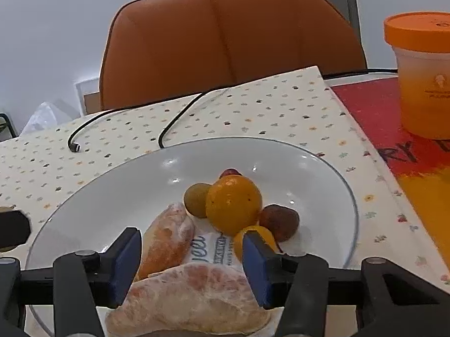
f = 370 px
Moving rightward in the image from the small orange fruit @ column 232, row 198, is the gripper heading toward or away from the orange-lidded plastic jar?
Toward

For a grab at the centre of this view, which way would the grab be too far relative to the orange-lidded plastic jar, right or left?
Left

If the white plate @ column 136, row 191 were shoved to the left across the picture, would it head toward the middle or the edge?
The edge

